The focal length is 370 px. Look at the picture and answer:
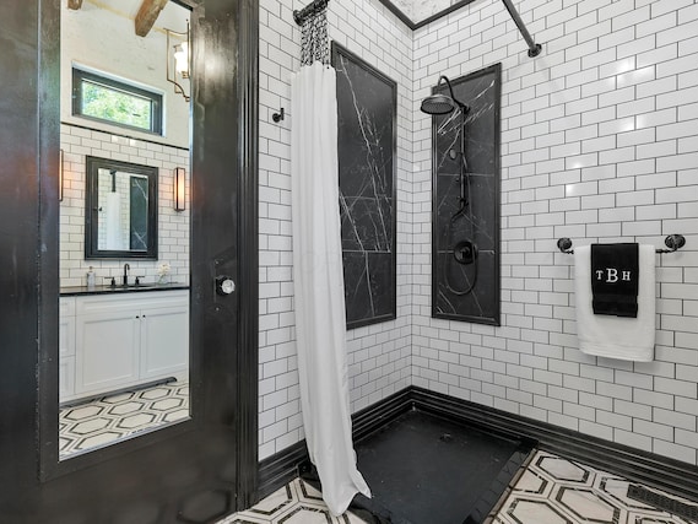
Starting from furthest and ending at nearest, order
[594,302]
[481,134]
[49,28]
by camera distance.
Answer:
[481,134], [594,302], [49,28]

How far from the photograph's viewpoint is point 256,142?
166cm

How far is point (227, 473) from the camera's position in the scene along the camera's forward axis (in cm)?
158

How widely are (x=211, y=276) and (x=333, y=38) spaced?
60.7 inches

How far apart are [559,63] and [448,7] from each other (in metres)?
0.87

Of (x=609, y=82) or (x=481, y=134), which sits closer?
(x=609, y=82)

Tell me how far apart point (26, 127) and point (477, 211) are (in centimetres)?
226

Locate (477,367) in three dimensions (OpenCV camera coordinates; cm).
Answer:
(83, 69, 244)

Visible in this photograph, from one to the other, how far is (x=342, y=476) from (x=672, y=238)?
1.88m

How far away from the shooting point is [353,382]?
7.35 ft

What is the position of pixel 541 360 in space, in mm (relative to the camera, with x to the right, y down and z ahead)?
(1124, 576, 2212)

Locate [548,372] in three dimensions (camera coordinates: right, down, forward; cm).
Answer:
(115, 64, 219)

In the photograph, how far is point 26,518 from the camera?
1091 mm

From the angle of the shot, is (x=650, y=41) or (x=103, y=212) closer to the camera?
(x=103, y=212)

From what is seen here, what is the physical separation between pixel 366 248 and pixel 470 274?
0.72m

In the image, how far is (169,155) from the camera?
143 centimetres

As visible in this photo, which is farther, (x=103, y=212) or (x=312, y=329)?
(x=312, y=329)

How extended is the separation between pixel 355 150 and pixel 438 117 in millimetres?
757

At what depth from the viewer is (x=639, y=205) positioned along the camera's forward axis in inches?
75.3

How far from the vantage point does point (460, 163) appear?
2465mm

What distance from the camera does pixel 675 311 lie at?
6.04 feet

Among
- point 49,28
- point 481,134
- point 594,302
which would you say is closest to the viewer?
point 49,28

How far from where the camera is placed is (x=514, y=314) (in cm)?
231
